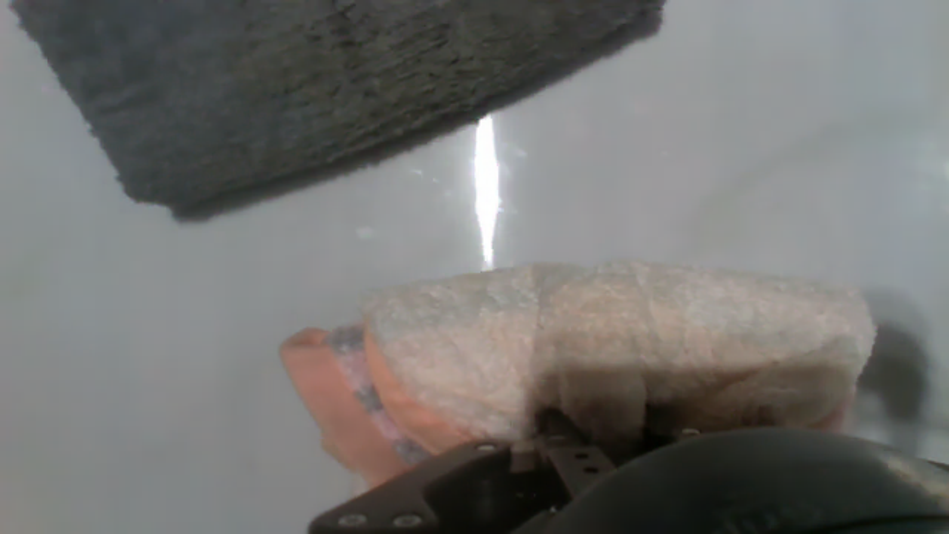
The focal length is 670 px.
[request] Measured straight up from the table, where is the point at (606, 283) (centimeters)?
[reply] About 8.0 centimeters.
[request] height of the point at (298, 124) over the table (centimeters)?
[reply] About 2.8 centimeters.
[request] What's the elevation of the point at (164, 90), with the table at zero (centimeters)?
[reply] About 3.7 centimeters.
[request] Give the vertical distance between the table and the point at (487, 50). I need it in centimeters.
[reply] About 2.7 centimeters.
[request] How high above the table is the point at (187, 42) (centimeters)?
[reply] About 3.8 centimeters.
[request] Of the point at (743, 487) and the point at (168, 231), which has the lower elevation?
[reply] The point at (168, 231).
